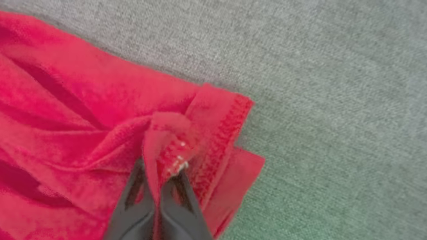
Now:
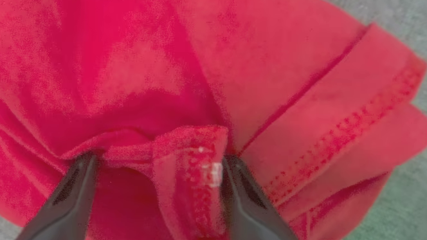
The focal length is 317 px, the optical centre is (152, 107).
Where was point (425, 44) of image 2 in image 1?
[252, 141]
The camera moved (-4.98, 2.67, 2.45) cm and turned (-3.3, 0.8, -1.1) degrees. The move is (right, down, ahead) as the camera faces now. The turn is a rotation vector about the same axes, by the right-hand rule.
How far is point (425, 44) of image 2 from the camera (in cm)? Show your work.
Match in image 1: (252, 141)
Lens distortion: too large to triangulate
Depth ≈ 9.7 cm
